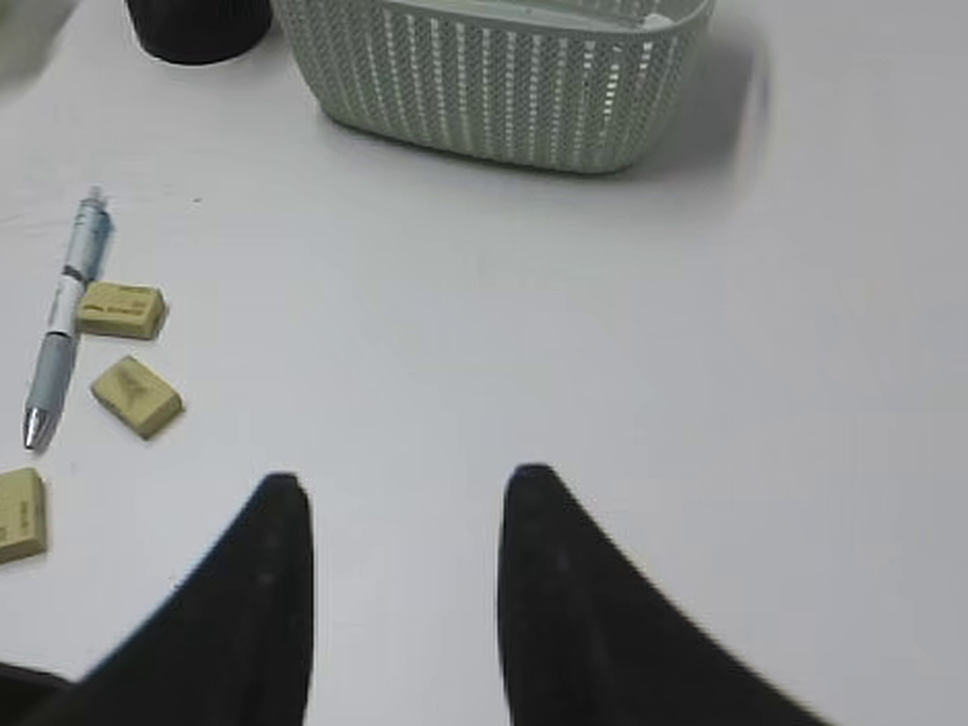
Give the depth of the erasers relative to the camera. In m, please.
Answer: 0.400 m
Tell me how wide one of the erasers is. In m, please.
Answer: 0.022 m
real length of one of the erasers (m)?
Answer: 0.035 m
